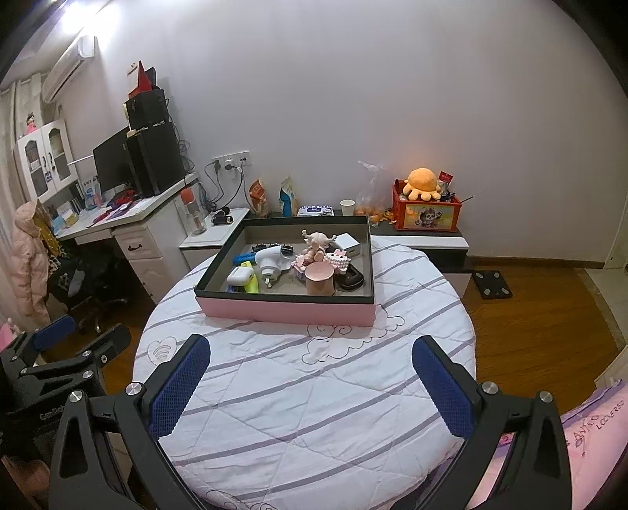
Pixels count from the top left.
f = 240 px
Q: farther from camera: the spot at x=404, y=406 or the pink box at pixel x=287, y=312?
A: the pink box at pixel x=287, y=312
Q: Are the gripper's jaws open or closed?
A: open
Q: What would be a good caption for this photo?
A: A robot gripper reaches toward a round, cloth-covered table holding an open box of assorted items in a lived-in room.
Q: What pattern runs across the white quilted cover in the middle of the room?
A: grey-purple stripes
